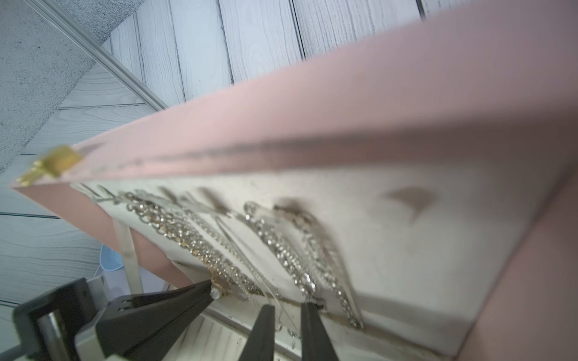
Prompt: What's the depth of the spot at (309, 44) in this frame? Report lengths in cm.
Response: 39.9 centimeters

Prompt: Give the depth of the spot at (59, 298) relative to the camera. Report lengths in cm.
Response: 11.6 centimeters

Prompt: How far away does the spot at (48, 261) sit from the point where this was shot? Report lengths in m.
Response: 0.484 meters

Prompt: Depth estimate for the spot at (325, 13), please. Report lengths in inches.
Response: 14.0 inches

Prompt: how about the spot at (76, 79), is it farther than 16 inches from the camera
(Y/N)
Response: Y

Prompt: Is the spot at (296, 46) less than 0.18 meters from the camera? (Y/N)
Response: N

